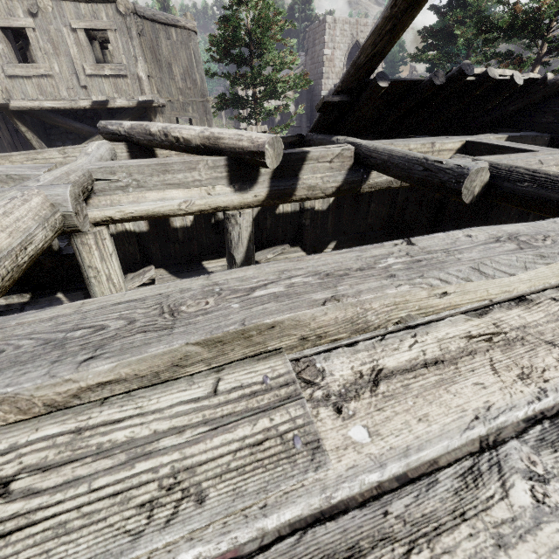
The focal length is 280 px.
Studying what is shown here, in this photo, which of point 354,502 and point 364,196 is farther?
point 364,196

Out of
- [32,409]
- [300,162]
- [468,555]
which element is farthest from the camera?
[300,162]

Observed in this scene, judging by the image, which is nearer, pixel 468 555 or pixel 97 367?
pixel 468 555

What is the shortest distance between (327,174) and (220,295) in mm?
4500

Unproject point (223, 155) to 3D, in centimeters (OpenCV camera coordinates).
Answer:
(-88, -194, 436)

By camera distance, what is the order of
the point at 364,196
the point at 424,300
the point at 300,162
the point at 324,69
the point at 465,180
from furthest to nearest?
the point at 324,69 → the point at 364,196 → the point at 300,162 → the point at 465,180 → the point at 424,300

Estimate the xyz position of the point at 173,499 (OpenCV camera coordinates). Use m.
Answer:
(-0.22, 0.46, 0.59)

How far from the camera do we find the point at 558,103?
19.9 feet

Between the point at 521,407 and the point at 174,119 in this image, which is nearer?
the point at 521,407

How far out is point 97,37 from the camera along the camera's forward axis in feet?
41.2

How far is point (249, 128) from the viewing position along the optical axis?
20.5 ft

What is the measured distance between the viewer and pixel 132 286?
6781 millimetres

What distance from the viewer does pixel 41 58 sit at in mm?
9195

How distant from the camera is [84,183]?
3.53m

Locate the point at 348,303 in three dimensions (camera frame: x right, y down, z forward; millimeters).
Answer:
(250, 87, 1007)

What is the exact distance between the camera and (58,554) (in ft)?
1.68

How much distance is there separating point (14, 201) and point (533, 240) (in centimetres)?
332

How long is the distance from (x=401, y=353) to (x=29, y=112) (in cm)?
1446

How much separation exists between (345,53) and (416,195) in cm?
2294

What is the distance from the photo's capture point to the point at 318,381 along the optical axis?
854 mm

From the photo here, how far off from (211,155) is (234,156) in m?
0.53

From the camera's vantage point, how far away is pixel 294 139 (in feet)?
22.5

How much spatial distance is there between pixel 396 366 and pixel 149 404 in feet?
2.45
